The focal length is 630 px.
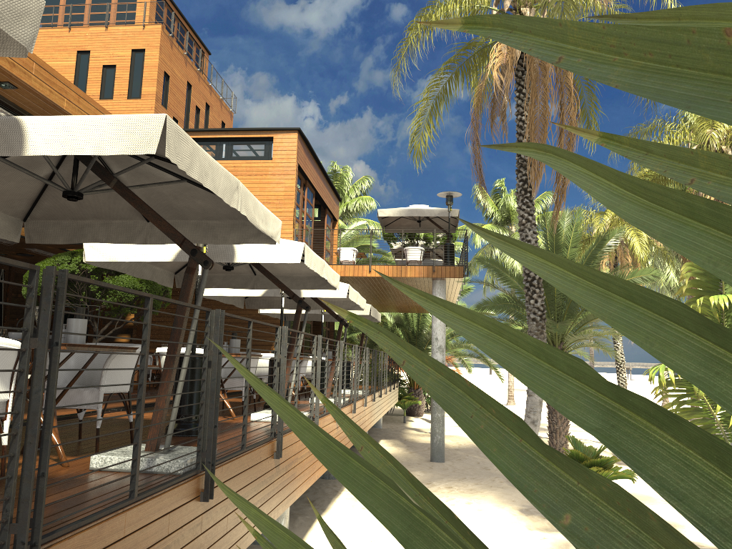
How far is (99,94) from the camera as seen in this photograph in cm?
2758

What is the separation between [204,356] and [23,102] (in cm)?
359

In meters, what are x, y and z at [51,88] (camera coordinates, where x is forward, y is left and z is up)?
(5.83, 2.89, 1.59)

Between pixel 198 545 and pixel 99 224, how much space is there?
10.1 ft

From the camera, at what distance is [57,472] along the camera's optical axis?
12.2 feet

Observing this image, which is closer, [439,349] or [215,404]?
[215,404]

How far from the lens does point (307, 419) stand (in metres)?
0.23

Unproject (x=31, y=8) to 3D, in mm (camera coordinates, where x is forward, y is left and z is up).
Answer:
(2078, 1096, 831)

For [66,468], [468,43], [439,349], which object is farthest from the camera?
[439,349]

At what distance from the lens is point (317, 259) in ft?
23.4

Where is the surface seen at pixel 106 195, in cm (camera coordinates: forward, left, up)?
(526, 216, 55)

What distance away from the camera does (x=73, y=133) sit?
3163 mm

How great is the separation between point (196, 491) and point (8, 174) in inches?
112

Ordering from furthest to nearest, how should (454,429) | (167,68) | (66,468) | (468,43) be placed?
1. (167,68)
2. (454,429)
3. (468,43)
4. (66,468)

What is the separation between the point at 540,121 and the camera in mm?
12813

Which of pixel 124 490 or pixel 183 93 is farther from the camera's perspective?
pixel 183 93

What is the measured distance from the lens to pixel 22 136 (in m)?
3.19

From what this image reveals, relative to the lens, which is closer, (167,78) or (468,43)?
(468,43)

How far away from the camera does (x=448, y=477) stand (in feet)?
46.8

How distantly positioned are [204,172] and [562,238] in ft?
39.2

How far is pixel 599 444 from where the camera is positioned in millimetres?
22625

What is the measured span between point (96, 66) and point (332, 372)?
75.3ft

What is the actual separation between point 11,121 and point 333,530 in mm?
7704
